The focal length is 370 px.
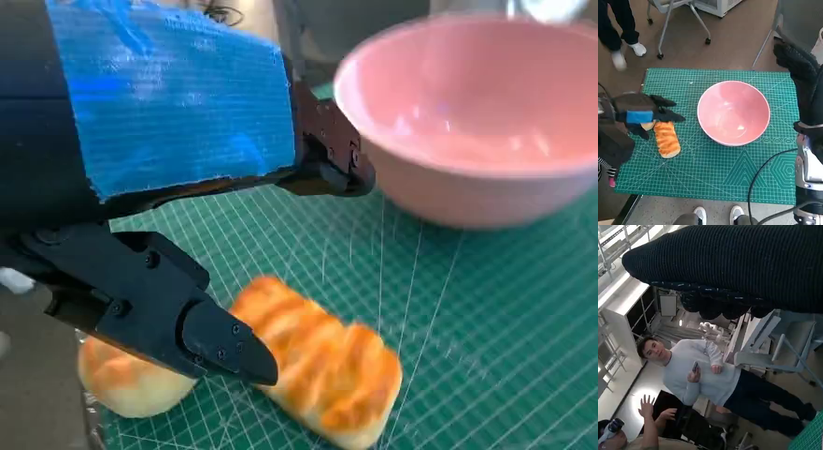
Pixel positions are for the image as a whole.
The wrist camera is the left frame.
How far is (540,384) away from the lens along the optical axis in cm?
20.6

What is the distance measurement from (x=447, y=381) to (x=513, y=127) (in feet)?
0.730

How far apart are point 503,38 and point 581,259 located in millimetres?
183

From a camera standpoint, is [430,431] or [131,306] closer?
[131,306]

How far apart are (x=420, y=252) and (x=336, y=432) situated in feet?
0.477

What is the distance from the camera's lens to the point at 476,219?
0.232 meters

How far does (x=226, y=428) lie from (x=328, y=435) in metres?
0.068

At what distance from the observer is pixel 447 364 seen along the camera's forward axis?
22.1 centimetres

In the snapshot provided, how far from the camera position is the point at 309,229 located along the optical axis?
0.307m

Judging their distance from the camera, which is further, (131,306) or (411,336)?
(411,336)

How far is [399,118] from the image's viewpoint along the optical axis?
322 millimetres

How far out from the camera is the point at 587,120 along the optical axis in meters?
0.258

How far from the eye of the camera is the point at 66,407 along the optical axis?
24.0 cm

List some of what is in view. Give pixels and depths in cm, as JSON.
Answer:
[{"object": "bowl", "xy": [477, 141], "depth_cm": 32.8}, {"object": "bread", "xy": [322, 365], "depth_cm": 19.1}]

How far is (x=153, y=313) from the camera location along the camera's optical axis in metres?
0.081

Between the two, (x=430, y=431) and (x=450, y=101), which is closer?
(x=430, y=431)

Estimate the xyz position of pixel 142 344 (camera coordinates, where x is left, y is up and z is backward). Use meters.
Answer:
(0.034, -0.025, -0.079)

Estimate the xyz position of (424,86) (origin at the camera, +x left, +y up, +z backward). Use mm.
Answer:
(-112, 125, -322)
